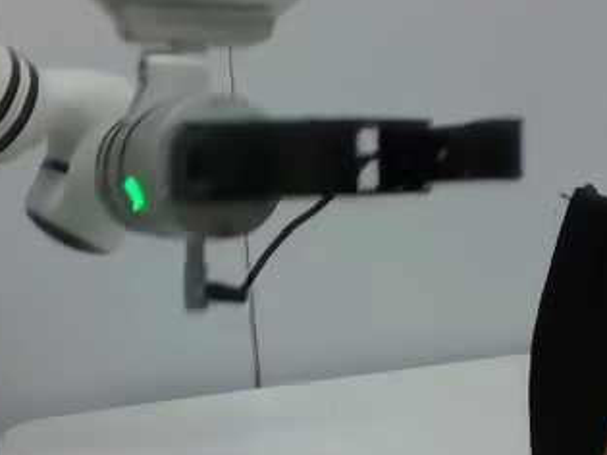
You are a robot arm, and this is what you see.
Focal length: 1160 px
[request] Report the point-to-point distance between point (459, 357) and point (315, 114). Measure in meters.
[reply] Around 0.228 metres, point to point.
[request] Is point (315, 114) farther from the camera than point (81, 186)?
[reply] yes
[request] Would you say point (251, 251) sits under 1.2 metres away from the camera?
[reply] yes
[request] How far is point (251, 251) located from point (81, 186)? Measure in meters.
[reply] It's about 0.328 metres.
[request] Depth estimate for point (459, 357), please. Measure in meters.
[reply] 0.932 metres or so.
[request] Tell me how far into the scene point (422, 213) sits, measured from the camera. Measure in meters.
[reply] It's roughly 0.912 metres from the lens.
